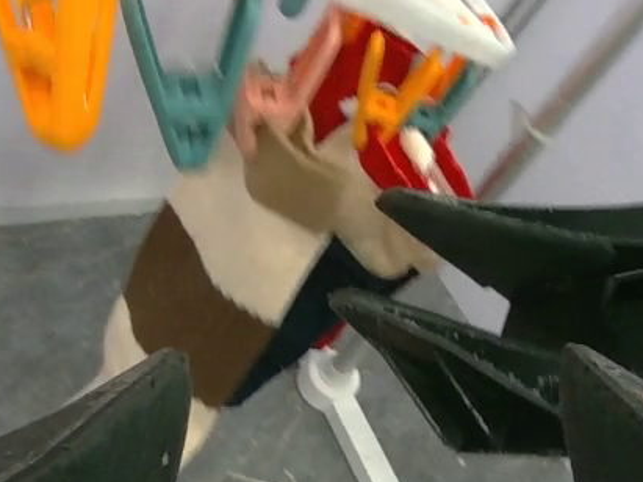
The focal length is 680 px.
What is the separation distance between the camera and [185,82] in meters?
0.184

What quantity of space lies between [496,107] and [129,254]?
47.7 cm

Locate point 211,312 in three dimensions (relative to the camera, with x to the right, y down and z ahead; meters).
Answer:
(-0.044, 0.029, 0.278)

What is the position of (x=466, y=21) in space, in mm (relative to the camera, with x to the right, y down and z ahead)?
(53, -79, 243)

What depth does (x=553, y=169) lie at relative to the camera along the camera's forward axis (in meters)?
0.797

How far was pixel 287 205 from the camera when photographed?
0.764 ft

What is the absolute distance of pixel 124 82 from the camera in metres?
0.624

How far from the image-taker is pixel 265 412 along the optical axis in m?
0.635

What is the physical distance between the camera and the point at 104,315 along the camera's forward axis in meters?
0.627

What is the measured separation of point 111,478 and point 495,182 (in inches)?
16.10

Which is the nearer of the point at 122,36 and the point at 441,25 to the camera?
the point at 441,25

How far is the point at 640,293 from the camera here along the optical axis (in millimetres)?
228

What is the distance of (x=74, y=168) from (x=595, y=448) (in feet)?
2.075

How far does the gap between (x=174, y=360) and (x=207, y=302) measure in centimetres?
13.9

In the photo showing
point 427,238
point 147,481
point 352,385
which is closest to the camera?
point 147,481

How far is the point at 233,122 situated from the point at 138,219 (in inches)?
19.47

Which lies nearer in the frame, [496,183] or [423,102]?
[423,102]

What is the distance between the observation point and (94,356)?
59.7 centimetres

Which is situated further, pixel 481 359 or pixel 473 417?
pixel 473 417

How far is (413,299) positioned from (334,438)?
0.252m

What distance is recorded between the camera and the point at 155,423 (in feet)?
0.414

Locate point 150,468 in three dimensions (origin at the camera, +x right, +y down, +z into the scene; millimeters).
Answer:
(-31, 41, 123)

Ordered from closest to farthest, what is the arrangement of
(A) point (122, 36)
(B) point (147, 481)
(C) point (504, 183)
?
(B) point (147, 481) → (C) point (504, 183) → (A) point (122, 36)
